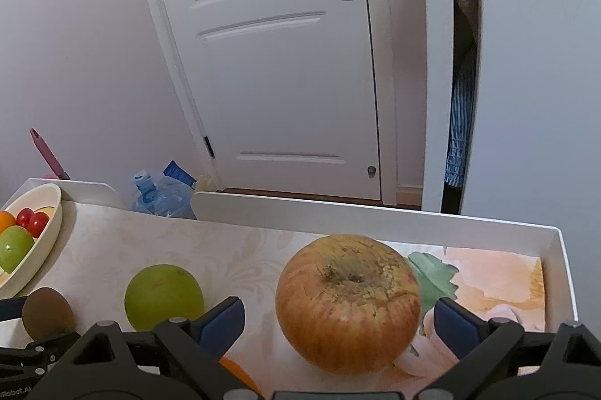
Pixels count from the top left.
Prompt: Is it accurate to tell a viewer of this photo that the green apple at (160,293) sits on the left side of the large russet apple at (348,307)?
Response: yes

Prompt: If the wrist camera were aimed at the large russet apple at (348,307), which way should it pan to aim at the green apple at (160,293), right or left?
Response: left

